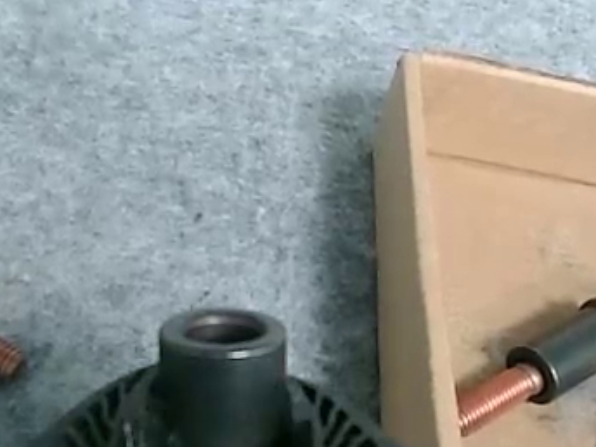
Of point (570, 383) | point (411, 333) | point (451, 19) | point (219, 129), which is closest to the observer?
point (411, 333)

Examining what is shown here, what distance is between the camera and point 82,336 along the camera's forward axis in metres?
0.205

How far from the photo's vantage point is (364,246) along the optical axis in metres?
0.249

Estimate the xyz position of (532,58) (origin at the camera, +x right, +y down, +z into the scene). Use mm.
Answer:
(101, -71, 343)

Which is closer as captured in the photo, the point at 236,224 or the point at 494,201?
the point at 236,224

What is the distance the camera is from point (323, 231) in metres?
0.249

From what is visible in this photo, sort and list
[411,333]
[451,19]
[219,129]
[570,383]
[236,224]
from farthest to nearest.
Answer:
[451,19]
[219,129]
[236,224]
[570,383]
[411,333]

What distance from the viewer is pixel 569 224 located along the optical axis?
10.92 inches

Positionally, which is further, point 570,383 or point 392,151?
point 392,151

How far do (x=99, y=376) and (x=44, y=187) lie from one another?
0.067 meters

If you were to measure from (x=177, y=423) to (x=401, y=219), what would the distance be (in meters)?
0.124

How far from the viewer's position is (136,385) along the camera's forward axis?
4.60 inches

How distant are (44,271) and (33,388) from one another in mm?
36

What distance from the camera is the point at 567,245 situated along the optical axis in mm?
270

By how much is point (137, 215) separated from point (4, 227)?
0.126 feet

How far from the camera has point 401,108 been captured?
24.3cm

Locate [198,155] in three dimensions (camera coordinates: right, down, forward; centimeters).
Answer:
(-3.3, -2.3, 25.8)

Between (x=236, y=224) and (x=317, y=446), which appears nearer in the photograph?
(x=317, y=446)

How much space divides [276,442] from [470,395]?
10.7 cm

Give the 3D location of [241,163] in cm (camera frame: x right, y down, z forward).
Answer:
(-1.9, -2.0, 26.0)

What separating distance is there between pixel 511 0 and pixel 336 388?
23.3cm

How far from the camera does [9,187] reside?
231 mm

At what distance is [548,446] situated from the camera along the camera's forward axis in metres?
0.217
